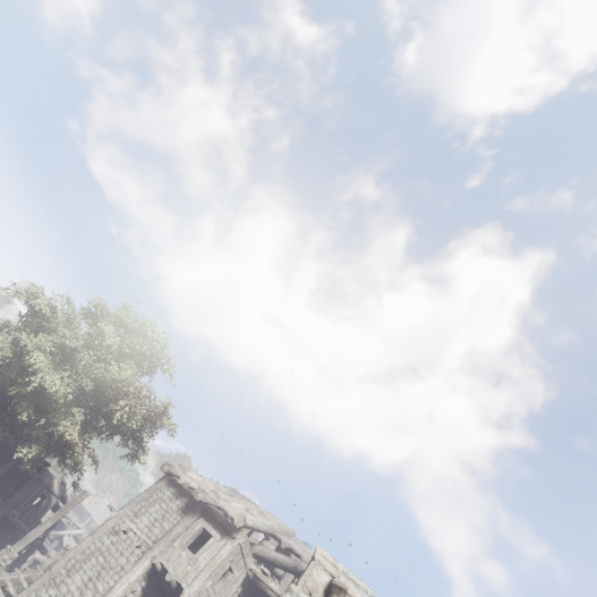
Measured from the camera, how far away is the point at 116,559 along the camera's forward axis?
13.7 m

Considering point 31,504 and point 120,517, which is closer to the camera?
point 120,517

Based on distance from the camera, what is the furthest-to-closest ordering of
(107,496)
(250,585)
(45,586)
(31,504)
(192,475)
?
(107,496) → (31,504) → (192,475) → (250,585) → (45,586)

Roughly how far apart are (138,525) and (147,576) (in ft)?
6.57

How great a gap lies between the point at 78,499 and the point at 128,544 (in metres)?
5.41

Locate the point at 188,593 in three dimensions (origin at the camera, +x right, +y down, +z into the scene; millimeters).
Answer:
(-4070, 10847, 12540)

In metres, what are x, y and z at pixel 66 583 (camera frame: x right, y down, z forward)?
(-8.95, 11.00, 12.82)

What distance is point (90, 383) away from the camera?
58.0 ft

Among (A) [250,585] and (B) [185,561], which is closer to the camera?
(B) [185,561]

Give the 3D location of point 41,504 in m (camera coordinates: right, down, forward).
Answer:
(-19.52, 15.69, 25.42)

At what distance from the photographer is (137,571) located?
520 inches

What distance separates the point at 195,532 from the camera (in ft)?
48.5

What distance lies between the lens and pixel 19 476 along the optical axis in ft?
78.3

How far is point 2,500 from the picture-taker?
21686 mm

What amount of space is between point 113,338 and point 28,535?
1005 centimetres

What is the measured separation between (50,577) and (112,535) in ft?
7.92

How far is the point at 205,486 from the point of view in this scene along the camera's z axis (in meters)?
17.2

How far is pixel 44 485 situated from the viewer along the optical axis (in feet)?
83.5

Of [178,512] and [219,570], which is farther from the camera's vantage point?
[178,512]

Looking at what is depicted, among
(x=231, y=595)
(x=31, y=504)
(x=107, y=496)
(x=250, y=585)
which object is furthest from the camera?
(x=107, y=496)

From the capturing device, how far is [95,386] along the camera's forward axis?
18460 millimetres

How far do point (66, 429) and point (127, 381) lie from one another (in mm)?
3259

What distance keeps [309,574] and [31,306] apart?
752 inches
